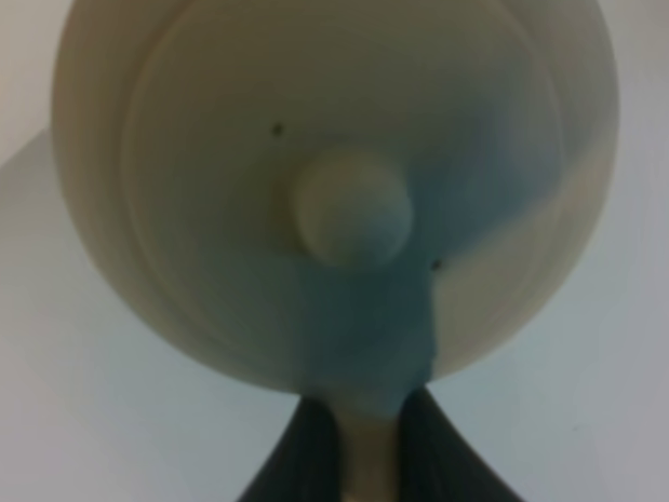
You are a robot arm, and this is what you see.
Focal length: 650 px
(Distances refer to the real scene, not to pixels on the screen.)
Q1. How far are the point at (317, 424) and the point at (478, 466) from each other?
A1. 25 mm.

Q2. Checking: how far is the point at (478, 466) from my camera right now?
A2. 88 mm.

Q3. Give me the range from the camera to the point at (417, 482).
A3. 92 mm.

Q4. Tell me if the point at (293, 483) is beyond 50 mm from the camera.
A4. Yes.

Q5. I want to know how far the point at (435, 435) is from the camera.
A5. 95 mm.

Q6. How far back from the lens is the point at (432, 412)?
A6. 103 mm.

